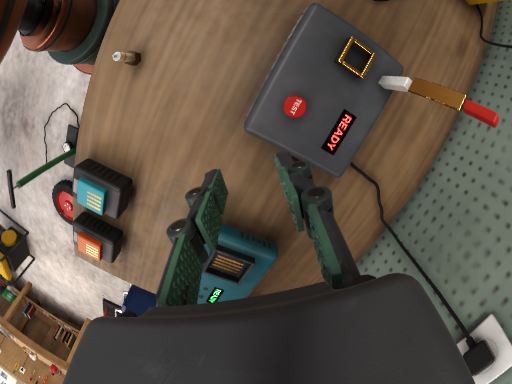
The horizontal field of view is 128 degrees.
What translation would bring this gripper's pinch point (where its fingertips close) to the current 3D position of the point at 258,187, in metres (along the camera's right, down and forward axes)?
(0.008, -0.002, 0.213)

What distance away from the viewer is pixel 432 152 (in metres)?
0.35

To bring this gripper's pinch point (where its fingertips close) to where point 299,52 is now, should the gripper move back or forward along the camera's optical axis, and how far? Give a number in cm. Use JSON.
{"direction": "forward", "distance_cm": 6.5}

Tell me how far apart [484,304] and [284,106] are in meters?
0.39

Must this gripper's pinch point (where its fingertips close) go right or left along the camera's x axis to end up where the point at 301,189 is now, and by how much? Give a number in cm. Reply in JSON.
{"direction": "right", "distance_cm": 2.9}

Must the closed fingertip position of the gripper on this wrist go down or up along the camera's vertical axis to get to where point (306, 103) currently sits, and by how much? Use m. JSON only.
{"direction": "up", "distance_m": 0.105}

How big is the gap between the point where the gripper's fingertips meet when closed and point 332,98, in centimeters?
17.7

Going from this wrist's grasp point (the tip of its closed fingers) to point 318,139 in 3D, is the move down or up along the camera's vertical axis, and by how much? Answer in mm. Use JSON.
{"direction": "up", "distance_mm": 64}

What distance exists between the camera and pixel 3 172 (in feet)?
4.01

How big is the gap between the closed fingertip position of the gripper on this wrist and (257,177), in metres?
0.21

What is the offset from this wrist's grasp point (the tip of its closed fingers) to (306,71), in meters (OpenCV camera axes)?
(0.066, -0.141, 0.076)

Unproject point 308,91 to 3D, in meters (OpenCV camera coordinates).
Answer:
(0.065, -0.124, 0.258)

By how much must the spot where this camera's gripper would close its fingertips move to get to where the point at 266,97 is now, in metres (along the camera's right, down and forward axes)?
(0.017, -0.110, 0.091)

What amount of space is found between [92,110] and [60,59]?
0.45 m

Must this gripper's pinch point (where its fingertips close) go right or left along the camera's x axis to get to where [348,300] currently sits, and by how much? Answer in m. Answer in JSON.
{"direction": "right", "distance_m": 0.023}

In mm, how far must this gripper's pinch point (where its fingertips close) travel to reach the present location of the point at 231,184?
213

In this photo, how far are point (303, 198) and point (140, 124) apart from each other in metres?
0.32

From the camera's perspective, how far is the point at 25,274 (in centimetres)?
189.5

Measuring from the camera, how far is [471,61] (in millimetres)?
261

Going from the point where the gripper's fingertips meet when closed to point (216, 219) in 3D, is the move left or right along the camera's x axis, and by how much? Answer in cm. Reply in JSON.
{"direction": "left", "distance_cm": 2.1}
